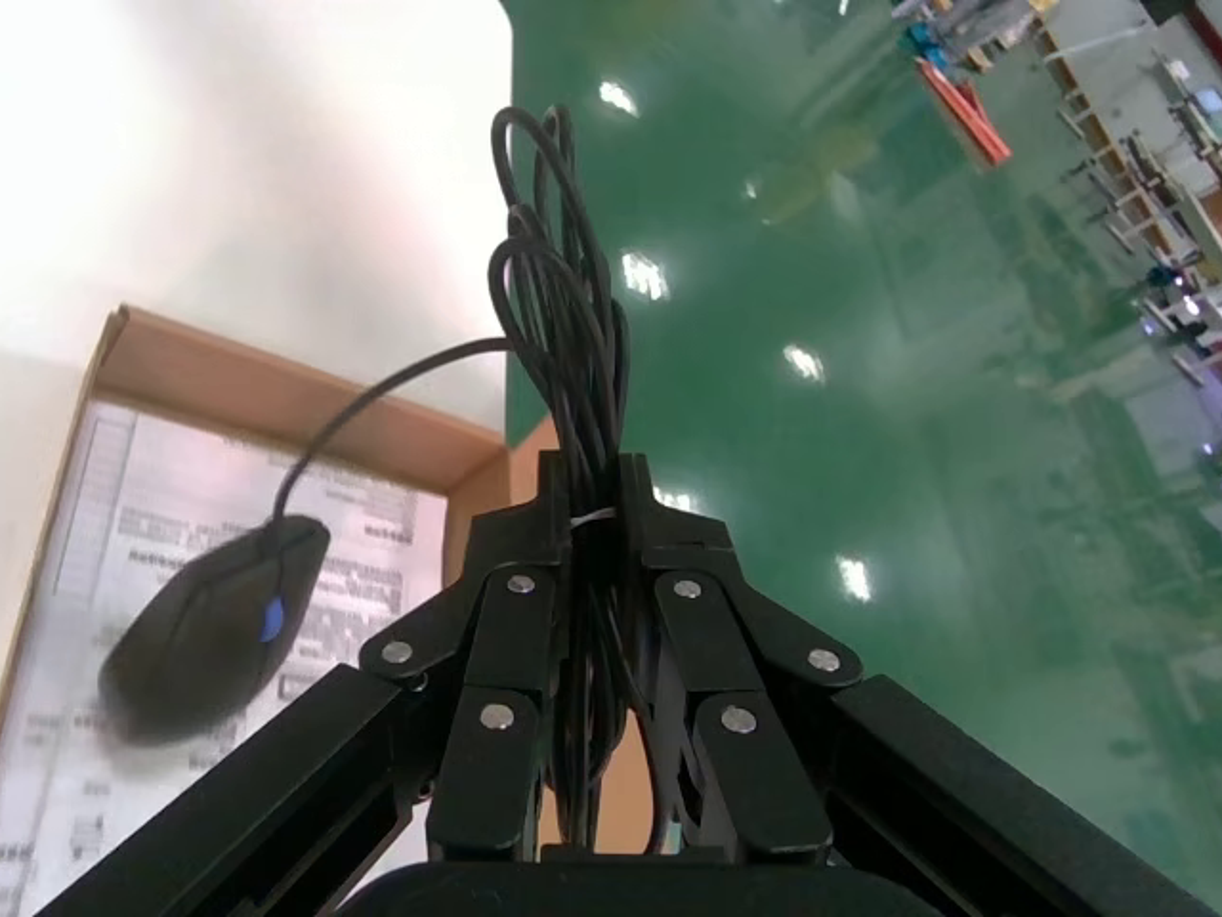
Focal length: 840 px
What is the depth value of the mouse near column 199, row 650? A rough figure will do. Use a full sentence. The mouse near column 199, row 650 lies at roughly 0.29 m from the camera.
need width of the mouse near column 199, row 650
A rough figure will do. Use a full sentence. The true width of the mouse near column 199, row 650 is 0.05 m.
What is the longest measurement of the mouse near column 199, row 650? A rough figure will do. Use a full sentence. The actual length of the mouse near column 199, row 650 is close to 0.10 m.
